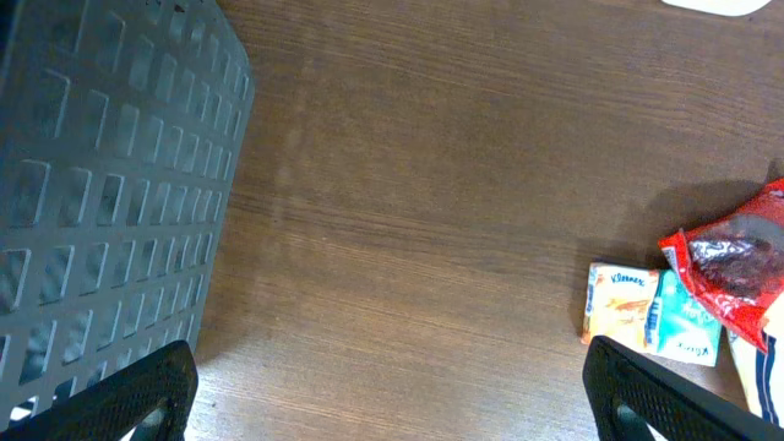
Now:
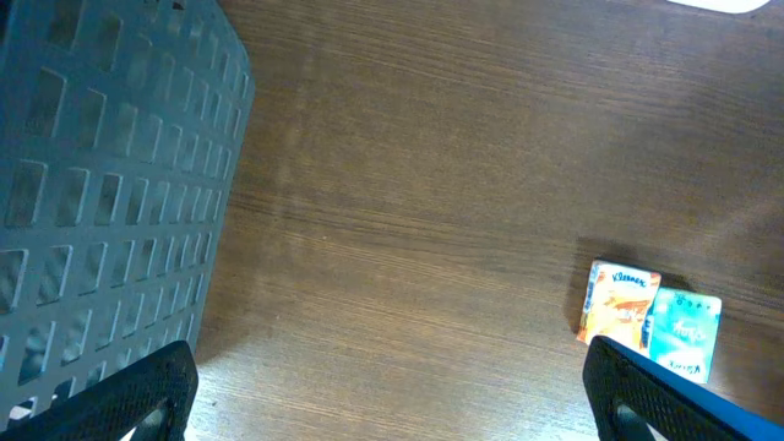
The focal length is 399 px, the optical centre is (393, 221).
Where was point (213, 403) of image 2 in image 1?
[213, 404]
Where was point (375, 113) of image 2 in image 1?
[375, 114]
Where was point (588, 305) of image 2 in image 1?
[590, 308]
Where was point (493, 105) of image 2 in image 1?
[492, 107]
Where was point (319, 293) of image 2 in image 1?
[318, 294]
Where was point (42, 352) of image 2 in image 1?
[42, 352]
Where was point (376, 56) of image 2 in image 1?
[376, 58]
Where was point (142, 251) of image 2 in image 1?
[143, 252]
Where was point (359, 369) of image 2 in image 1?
[359, 370]
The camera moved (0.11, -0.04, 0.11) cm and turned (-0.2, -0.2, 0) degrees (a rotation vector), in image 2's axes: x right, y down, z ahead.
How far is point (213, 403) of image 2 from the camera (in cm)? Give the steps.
Match in image 1: (213, 404)
Lens distortion: small
With the camera's turn undone = (213, 404) rotated by (0.2, 0.2, 0) degrees = (215, 402)
Shift in x = 215 - 213 = 2 px, too small to triangulate
Depth ~ 39.1 cm
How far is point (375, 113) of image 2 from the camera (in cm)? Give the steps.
Match in image 1: (375, 114)
Lens distortion: small
With the camera's turn undone = (375, 114) rotated by (0.2, 0.2, 0) degrees = (376, 113)
Shift in x = 376 - 375 = 1 px, too small to triangulate
Depth ~ 38.8 cm
